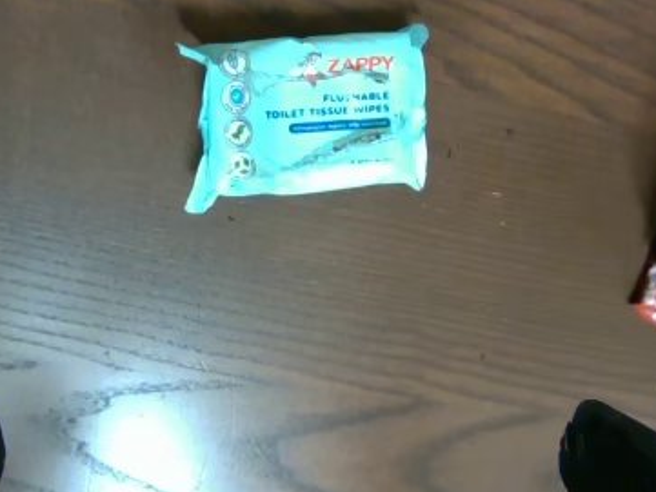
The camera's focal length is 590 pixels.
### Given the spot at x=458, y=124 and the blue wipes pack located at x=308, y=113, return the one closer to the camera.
blue wipes pack located at x=308, y=113

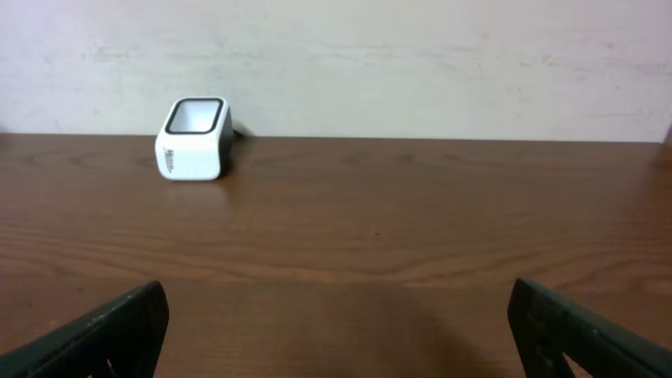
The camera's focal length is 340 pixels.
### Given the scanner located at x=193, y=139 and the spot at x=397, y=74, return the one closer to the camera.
scanner located at x=193, y=139

